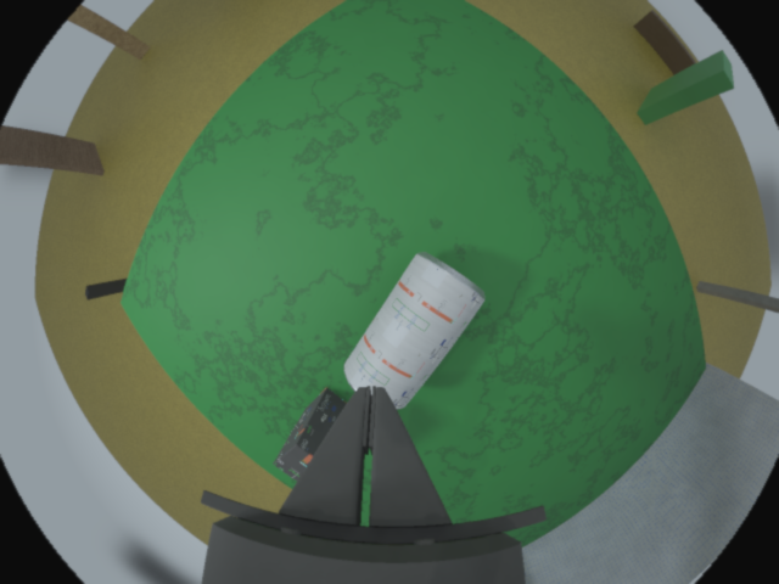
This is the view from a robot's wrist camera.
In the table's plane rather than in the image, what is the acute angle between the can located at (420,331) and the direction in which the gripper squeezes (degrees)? 57
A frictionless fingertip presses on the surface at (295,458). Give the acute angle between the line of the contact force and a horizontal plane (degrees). 89
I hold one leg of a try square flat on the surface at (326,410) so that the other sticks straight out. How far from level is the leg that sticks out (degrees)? 0
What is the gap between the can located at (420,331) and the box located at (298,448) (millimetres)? 49
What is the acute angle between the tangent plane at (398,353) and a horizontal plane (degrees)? 11
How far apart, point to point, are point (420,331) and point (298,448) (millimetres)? 131
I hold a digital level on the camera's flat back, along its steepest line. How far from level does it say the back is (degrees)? 10
